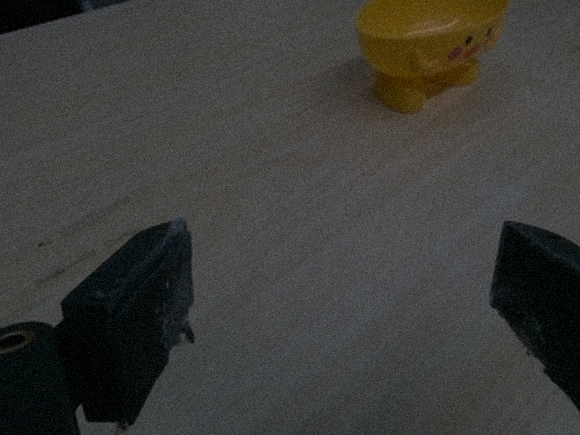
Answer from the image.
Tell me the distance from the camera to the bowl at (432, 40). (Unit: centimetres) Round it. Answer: 24 centimetres.
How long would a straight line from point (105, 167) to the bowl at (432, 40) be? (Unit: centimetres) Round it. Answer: 22 centimetres.
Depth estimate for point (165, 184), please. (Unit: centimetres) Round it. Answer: 25 centimetres.
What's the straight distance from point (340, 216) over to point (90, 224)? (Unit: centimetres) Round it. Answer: 14 centimetres.
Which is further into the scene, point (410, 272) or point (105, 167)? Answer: Point (105, 167).
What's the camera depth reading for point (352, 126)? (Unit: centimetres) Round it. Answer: 27 centimetres.
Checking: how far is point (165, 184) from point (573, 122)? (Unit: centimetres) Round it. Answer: 28 centimetres.
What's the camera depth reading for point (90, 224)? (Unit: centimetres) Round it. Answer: 23 centimetres.
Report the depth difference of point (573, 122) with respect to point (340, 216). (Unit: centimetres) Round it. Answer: 5 centimetres.
